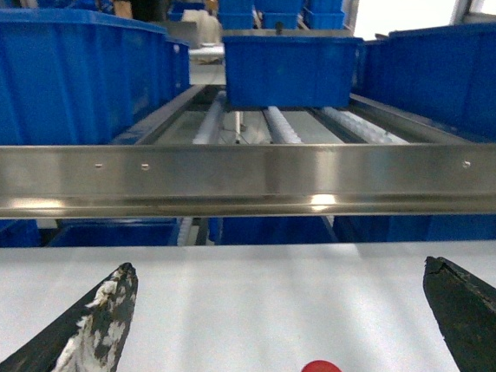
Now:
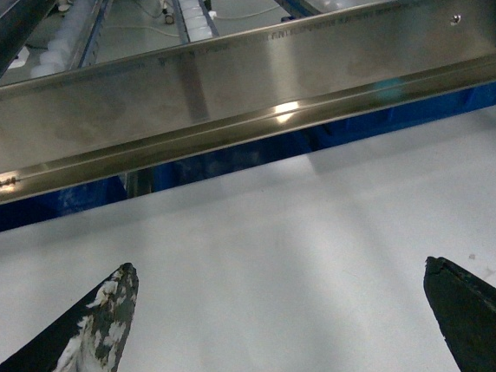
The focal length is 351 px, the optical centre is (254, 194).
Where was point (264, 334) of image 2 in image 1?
[311, 350]
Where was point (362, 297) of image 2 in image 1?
[389, 343]
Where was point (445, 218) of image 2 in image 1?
hidden
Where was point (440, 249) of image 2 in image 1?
hidden
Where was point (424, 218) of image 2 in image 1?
hidden
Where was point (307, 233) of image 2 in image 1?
[350, 293]
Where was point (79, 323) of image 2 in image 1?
on the gripper
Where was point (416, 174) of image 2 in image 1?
hidden
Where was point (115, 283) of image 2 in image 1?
on the gripper
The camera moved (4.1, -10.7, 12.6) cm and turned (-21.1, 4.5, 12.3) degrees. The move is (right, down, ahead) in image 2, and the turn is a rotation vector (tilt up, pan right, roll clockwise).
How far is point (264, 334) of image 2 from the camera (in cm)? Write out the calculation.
Same point in image 1: (311, 350)
Lens distortion: small
With the camera's turn undone = (311, 350) rotated by (21.1, -4.5, -12.3) degrees = (295, 200)
Parallax in y = 200 - 334 = -134 px
Pixels from centre = 200 - 194 = 6 px
Depth = (focal length * move down - pixels from centre * move ahead) / parallax = (351 * (-10.7) - 6 * 12.6) / (-134) = (-3755.7 - 75.6) / (-134) = -3831.3 / (-134) = 28.6 cm
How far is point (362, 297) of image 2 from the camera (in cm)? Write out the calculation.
Same point in image 1: (389, 343)
Lens distortion: small
With the camera's turn undone = (389, 343) rotated by (21.1, -4.5, -12.3) degrees = (363, 179)
Parallax in y = 179 - 297 = -118 px
Pixels from centre = 179 - 194 = -15 px
Depth = (focal length * move down - pixels from centre * move ahead) / parallax = (351 * (-10.7) - (-15) * 12.6) / (-118) = (-3755.7 - (-189)) / (-118) = -3566.7 / (-118) = 30.2 cm
